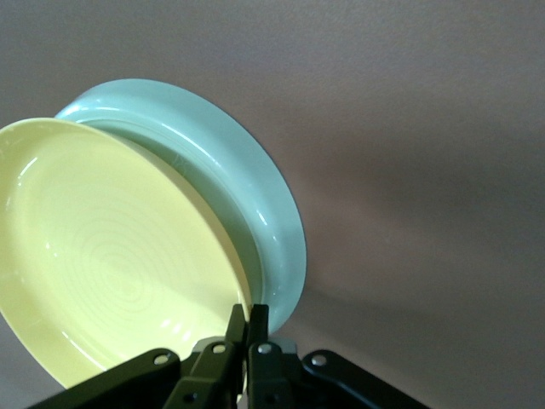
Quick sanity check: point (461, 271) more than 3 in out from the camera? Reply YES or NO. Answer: YES.
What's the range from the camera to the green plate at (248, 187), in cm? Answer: The green plate at (248, 187) sits about 15.1 cm away.
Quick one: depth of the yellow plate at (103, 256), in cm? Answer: The depth is 18.0 cm.
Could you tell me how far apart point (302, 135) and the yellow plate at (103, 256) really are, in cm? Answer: Close to 12.6 cm.
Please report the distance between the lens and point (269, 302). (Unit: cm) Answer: Point (269, 302) sits about 16.6 cm away.
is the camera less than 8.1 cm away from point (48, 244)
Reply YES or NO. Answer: NO.
